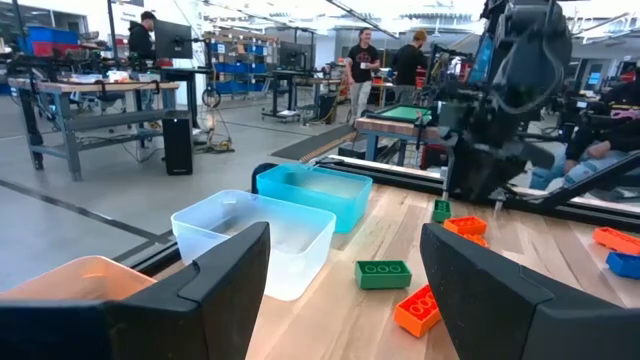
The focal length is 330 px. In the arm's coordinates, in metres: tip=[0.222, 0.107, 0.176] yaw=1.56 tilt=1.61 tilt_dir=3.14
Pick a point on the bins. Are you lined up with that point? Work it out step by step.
Bins: pixel (305, 255)
Spot straight below the gripper: below the image
Error right in the image ≈ -0.023 m
Error up in the image ≈ 0.208 m
Image right, in the arm's axes = (cos(yaw), sin(yaw)) = (cos(1.56), sin(1.56)) = (0.011, 1.000)
Image up, in the arm's axes = (-sin(yaw), cos(yaw)) = (-1.000, 0.011)
Move = error right × image right + error up × image up = -0.023 × (0.011, 1.000) + 0.208 × (-1.000, 0.011) = (-0.208, -0.021) m
Goal = tip + move = (0.222, 0.107) + (-0.208, -0.021) = (0.014, 0.086) m
Distance to move = √((-0.208)² + (-0.021)²) = 0.209 m
Lined up (within 0.02 m)? 0.209 ≥ 0.02, so no
